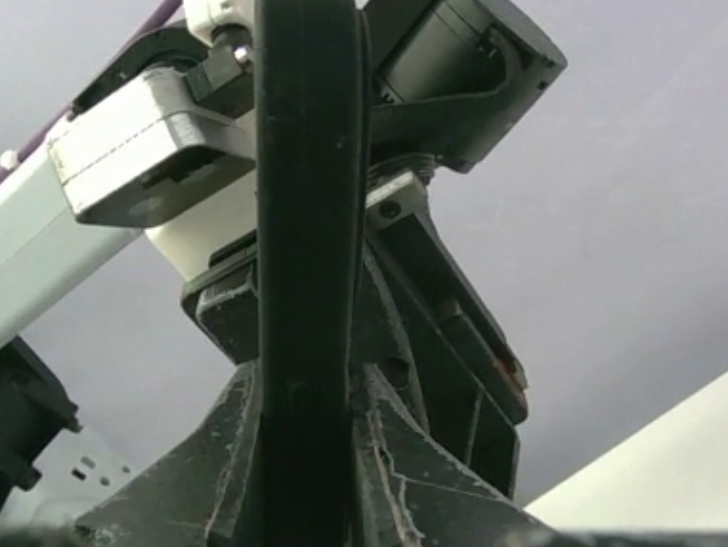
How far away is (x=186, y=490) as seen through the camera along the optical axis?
86 mm

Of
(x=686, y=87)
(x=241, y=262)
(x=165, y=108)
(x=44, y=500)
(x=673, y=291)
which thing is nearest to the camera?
(x=165, y=108)

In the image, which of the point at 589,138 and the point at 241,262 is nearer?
the point at 241,262

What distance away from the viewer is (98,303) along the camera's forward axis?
72.4cm

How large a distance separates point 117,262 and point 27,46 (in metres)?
0.193

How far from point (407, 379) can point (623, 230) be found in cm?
50.8

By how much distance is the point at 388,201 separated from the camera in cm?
24.6

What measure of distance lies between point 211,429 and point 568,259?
0.629 metres

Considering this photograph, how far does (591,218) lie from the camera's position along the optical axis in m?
0.695

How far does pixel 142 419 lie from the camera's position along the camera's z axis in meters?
0.760

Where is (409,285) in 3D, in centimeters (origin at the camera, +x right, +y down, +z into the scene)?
(1.4, 0.4, 25.2)

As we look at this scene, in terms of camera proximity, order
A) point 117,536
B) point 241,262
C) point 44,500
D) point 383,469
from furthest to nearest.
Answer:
point 44,500 → point 241,262 → point 383,469 → point 117,536

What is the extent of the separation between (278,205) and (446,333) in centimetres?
16.6

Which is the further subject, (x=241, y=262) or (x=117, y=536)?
(x=241, y=262)

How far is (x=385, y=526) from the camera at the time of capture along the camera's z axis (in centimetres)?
7.9

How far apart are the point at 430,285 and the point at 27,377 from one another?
290 millimetres

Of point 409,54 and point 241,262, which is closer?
point 241,262

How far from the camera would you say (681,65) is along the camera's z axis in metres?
0.653

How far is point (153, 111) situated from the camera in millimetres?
215

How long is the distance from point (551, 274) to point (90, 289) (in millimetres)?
401

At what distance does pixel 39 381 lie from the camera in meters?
0.457

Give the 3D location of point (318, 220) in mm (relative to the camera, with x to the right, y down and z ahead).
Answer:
(-5, -6, 95)

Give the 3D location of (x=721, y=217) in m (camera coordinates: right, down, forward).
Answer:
(0.290, -0.045, 0.689)
